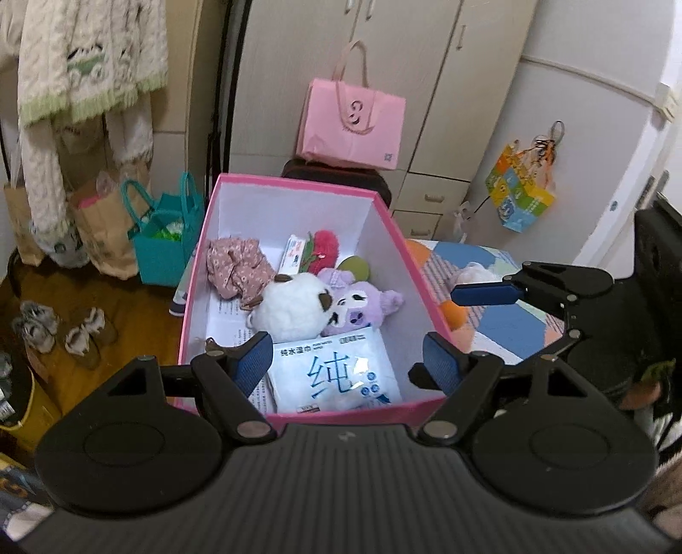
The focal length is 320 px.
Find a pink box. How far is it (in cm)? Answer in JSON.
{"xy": [268, 210], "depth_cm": 39.6}
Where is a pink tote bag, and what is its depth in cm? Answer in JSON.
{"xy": [351, 125], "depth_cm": 93.9}
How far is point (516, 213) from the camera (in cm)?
95.9
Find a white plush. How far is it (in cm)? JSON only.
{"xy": [292, 310], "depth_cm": 28.4}
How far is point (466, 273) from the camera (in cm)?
44.6
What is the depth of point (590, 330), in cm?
14.3
